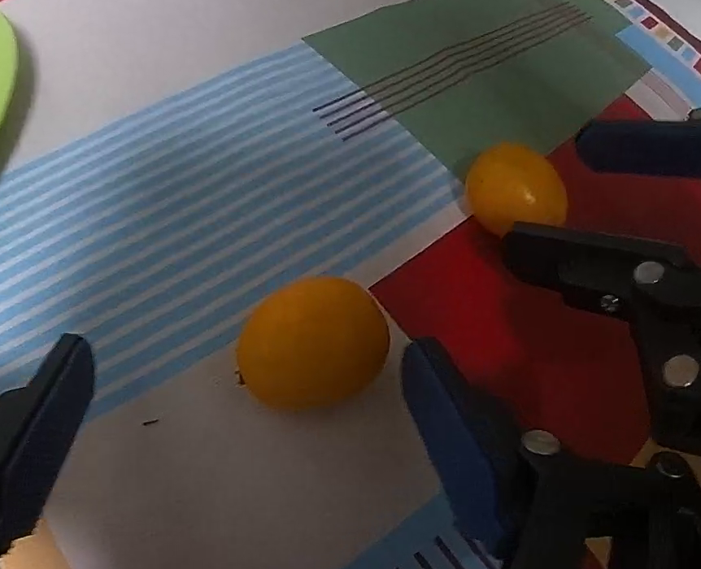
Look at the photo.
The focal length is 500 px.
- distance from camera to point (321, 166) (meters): 0.168
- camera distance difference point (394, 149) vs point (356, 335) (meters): 0.062
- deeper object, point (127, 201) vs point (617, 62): point (617, 62)
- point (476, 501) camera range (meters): 0.079
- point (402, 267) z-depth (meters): 0.154
